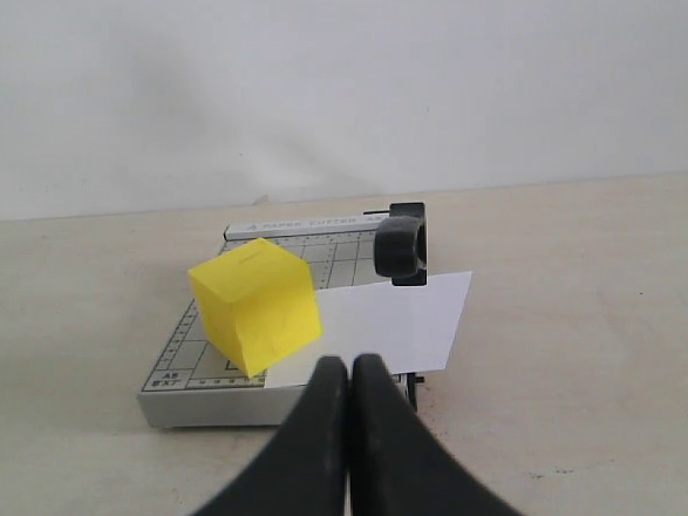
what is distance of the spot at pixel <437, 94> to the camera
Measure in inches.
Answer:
approximately 24.5 in
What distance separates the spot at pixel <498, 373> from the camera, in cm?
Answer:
approximately 41.1 cm
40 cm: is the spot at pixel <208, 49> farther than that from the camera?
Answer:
yes
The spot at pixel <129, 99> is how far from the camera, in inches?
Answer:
approximately 26.5 in
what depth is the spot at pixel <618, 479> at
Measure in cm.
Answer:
approximately 32.7 cm
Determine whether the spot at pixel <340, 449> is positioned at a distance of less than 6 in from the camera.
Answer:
yes
